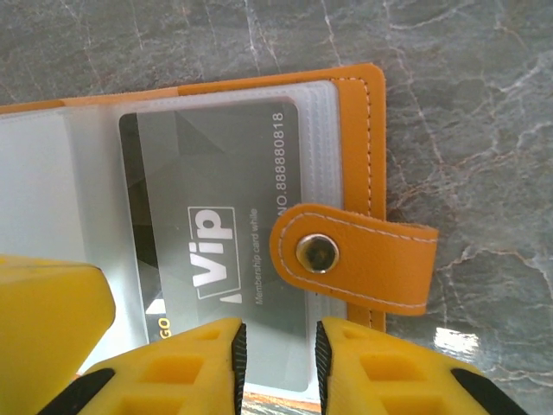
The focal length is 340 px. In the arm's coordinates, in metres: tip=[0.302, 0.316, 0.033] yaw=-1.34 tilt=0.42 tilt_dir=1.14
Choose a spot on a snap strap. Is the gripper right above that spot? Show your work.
Snap strap: at (346, 255)
Where the gripper would land: (288, 320)
Offset right in the picture ~ 0.017 m
Offset up in the picture ~ 0.025 m
Picture right, in the arm's axes = (cos(yaw), sin(yaw)) = (cos(-1.34), sin(-1.34)) = (0.229, -0.973)
Picture up, in the arm's axes = (-sin(yaw), cos(yaw)) = (0.973, 0.229)
Move = offset right * picture right + offset up * picture up = 0.017 * (0.229, -0.973) + 0.025 * (0.973, 0.229) = (0.028, -0.011) m
New position = tip + move = (0.302, 0.316) + (0.028, -0.011) = (0.330, 0.305) m
Distance to move = sqrt(0.028**2 + (-0.011)**2) = 0.030 m
Lined up (within 0.02 m)? 0.030 >= 0.02, so no
